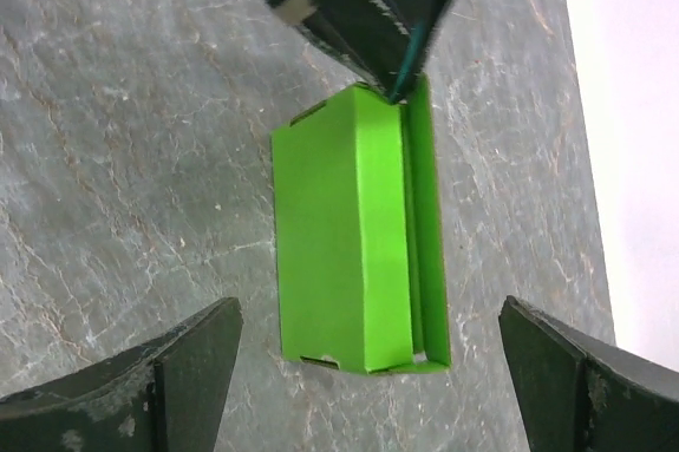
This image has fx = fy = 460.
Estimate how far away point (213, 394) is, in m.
0.125
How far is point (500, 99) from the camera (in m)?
0.430
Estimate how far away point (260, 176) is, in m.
0.253
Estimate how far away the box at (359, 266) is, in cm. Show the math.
Real size ≈ 12.3 cm
Edges: (347, 87), (367, 373)
Size in the image = √((367 − 347)² + (373 − 87)²) = 287 px
Depth = focal length × real size / size in the image = 460 × 12.3 / 287 = 19.7 cm
